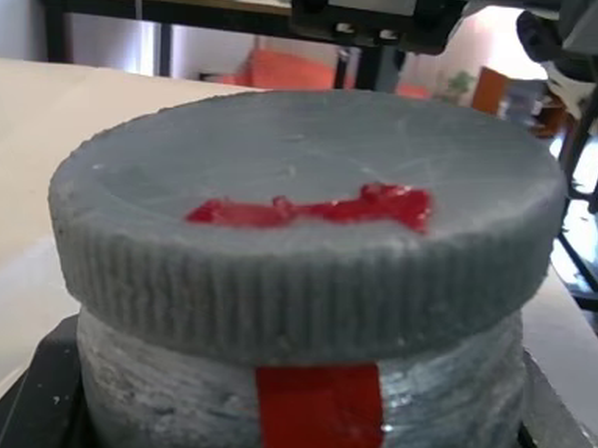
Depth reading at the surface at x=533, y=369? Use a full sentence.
The surface at x=533, y=369 has a depth from the camera of 2.9 inches.
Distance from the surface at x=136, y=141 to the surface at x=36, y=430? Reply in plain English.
Straight-line distance, the surface at x=36, y=430 to the surface at x=136, y=141: 1.4 inches.
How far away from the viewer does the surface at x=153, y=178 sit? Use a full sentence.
The camera is separated from the surface at x=153, y=178 by 2.5 inches.
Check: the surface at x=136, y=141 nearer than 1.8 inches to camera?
No
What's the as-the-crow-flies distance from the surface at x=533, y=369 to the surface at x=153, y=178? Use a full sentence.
The 3D distance between the surface at x=533, y=369 and the surface at x=153, y=178 comes to 1.9 inches.
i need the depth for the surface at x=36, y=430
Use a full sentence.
The camera sees the surface at x=36, y=430 at a depth of 2.3 inches.
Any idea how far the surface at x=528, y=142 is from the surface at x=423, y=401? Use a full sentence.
The Euclidean distance from the surface at x=528, y=142 to the surface at x=423, y=401 measures 1.3 inches.
